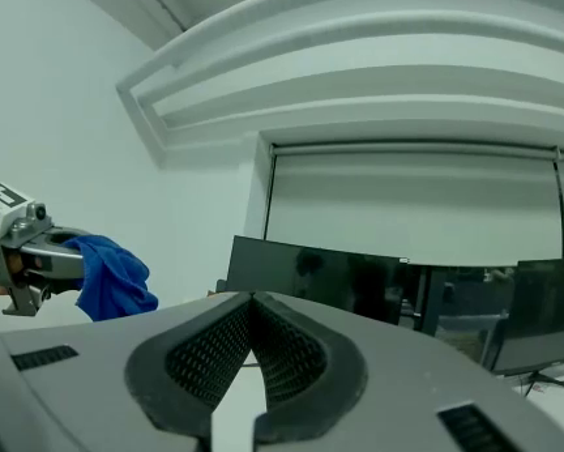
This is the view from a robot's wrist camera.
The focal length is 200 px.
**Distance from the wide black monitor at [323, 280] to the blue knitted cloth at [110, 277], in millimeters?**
602 mm

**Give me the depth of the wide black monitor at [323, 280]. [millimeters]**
659 mm

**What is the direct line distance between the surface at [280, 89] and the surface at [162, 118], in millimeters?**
995 mm

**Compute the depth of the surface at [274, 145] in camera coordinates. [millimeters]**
1181 mm

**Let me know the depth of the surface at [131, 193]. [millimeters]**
1096 mm

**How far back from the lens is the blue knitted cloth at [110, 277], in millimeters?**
155 mm

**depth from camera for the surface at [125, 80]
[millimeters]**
787 mm

